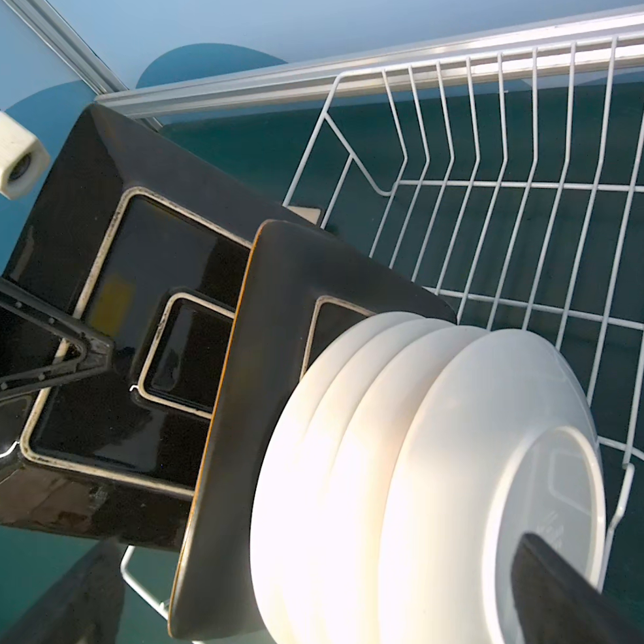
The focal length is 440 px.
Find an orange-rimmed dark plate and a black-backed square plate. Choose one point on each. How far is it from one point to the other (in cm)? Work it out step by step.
Orange-rimmed dark plate: pixel (287, 329), depth ≈ 22.7 cm
Black-backed square plate: pixel (83, 235), depth ≈ 23.3 cm
Offset in the image plane ≈ 11.8 cm
Depth offset = 23.3 - 22.7 = 0.6 cm
Distance = √(offset in the image plane² + depth offset²) = √(11.8² + 0.6²) = 11.8 cm
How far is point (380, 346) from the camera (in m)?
0.230
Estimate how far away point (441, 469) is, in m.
0.189
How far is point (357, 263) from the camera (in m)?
0.263
